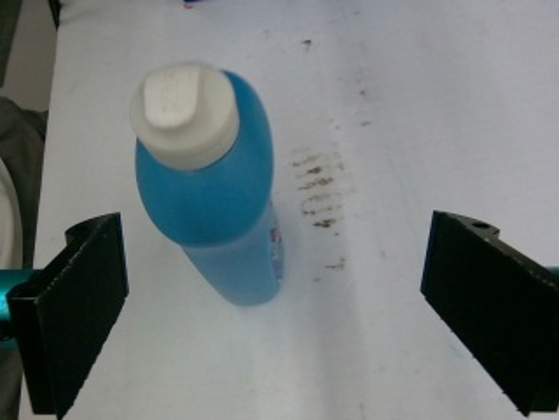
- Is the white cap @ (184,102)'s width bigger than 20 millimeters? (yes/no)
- Yes
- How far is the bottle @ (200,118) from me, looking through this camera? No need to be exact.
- Looks like 11 centimeters.
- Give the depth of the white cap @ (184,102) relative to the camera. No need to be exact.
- Approximately 10 centimeters.
